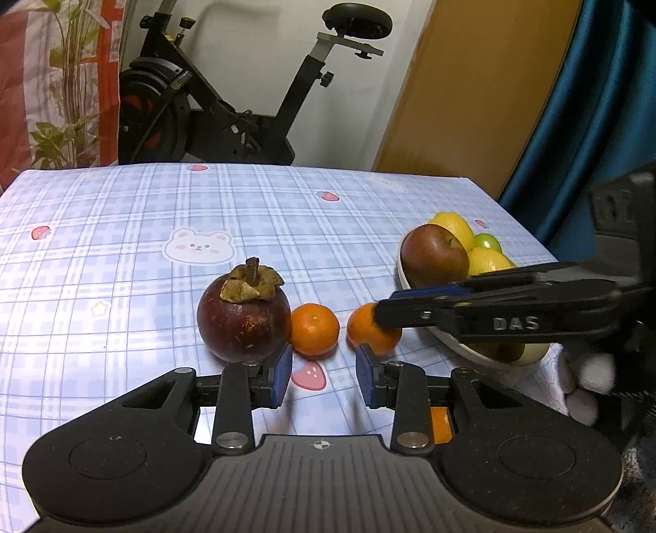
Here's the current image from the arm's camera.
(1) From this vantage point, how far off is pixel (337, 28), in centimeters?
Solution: It's roughly 67.1 cm from the lens.
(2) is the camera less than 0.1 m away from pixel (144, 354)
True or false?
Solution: false
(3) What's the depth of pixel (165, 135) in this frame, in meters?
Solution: I'd estimate 0.935 m.
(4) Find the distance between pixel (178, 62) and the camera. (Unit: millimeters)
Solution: I'd say 774 mm.
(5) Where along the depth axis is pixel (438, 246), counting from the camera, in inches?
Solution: About 9.7 in.
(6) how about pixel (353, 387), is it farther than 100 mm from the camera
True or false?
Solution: true
